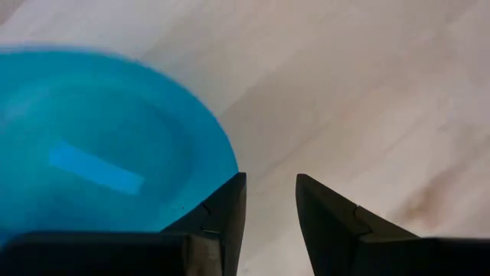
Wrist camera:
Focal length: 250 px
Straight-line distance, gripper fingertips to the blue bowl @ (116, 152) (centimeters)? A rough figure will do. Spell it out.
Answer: Nine centimetres.
